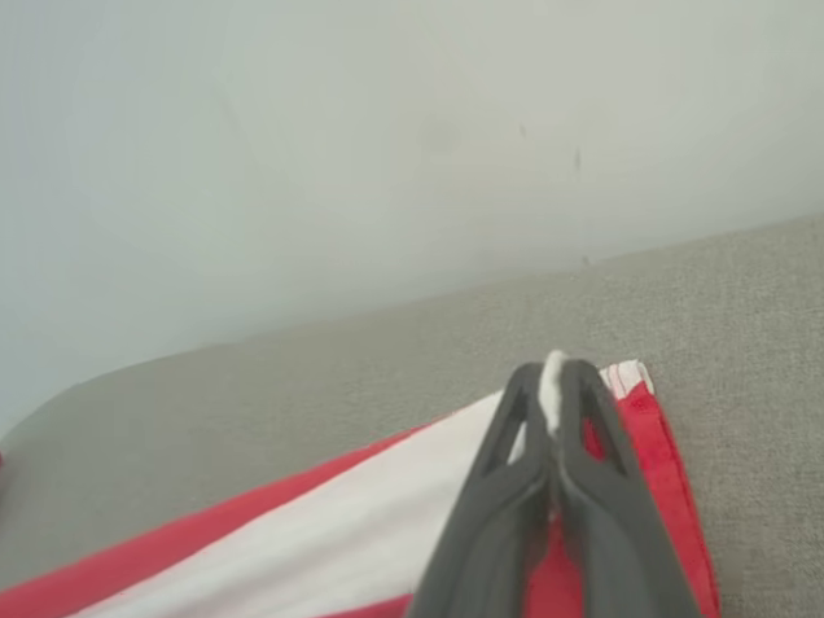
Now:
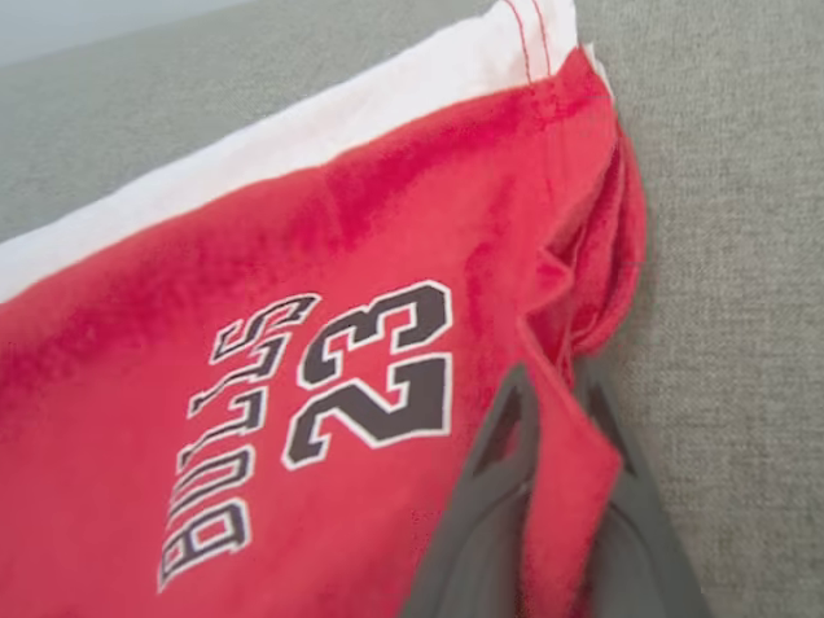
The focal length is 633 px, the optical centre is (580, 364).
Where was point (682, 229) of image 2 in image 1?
[692, 461]
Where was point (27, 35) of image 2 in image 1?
[222, 296]
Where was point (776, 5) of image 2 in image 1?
[751, 319]
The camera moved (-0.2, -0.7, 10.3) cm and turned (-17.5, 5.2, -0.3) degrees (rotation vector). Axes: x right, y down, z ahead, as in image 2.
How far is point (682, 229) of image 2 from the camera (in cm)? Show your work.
Same point in image 1: (692, 461)
Lens distortion: small
Corrected for the turn = (692, 461) rotated by (17.5, -5.2, 0.3) degrees = (633, 266)
Parallax in x = 633 - 682 = -49 px
Pixels from centre = 633 - 580 = 53 px
Depth = (focal length · move right - pixels from centre · move ahead) / parallax = (633 · (-0.2) - 53 · 10.3) / (-49) = (-126.6 - 545.9) / (-49) = -672.5 / (-49) = 13.7 cm
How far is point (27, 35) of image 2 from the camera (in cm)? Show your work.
Same point in image 1: (222, 296)
Lens distortion: too large to triangulate
Depth ≈ 48.0 cm
